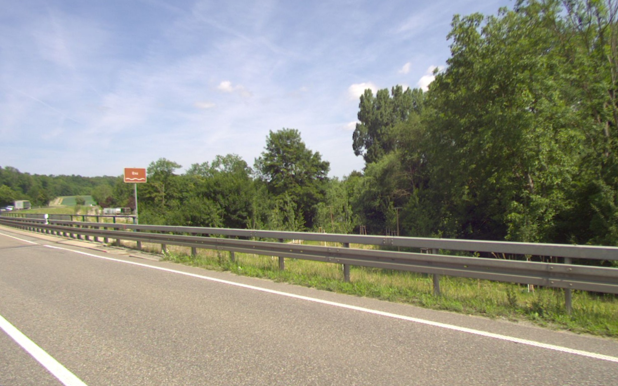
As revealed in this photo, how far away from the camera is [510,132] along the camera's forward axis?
21.5 m

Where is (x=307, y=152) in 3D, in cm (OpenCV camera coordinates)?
(-22, -639, 6749)

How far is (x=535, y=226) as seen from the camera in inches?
1028

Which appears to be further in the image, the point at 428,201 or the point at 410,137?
the point at 410,137

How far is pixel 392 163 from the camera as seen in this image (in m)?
57.5

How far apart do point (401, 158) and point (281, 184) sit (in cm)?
1967

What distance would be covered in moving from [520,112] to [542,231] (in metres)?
9.15

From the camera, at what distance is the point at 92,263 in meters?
12.2

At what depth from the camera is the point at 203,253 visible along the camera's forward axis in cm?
1389

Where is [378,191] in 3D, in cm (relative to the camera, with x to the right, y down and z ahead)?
(985, -26, 5765)

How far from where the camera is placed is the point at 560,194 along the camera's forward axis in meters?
28.1

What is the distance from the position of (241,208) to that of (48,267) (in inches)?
1555

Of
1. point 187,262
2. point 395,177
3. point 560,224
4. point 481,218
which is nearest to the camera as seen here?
point 187,262

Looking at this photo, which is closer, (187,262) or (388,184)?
(187,262)

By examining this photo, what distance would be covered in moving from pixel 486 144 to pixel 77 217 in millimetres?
22947

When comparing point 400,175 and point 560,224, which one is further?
point 400,175

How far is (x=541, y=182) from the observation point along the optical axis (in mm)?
31429

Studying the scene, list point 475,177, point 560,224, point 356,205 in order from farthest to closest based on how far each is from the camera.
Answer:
point 356,205
point 475,177
point 560,224

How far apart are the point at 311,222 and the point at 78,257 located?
59.3 m

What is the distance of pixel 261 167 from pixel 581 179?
46.6 metres

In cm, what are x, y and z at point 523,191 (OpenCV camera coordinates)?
(1470, -14, 2723)

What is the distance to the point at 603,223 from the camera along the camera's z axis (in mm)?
21112

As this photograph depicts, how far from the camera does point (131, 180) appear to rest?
18.1m
